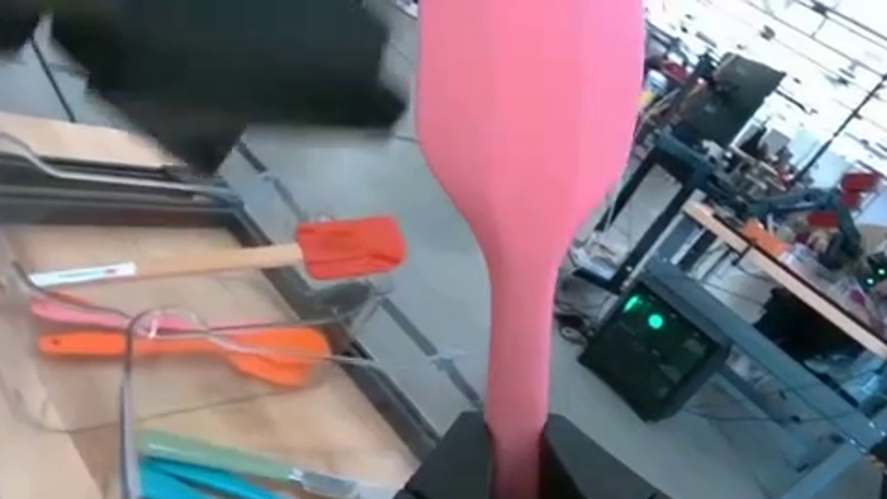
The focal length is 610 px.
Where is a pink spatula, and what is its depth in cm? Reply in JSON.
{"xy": [526, 62], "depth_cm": 9.1}
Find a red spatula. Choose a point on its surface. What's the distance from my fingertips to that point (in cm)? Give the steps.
Where the fingertips would meet: at (513, 438), depth ~ 10.9 cm
Red spatula: at (346, 249), depth ~ 48.2 cm
Ahead = object depth - fingertip depth = 48.2 - 10.9 = 37.3 cm
Right of the fingertips ~ -9.7 cm
Down from the fingertips ~ -8.7 cm
Distance = sqrt(ahead**2 + right**2 + down**2) = sqrt(37.3**2 + (-9.7)**2 + (-8.7)**2) = 39.5 cm
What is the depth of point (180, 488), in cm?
36.4
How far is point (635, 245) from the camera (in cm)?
354.2
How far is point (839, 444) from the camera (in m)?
2.809
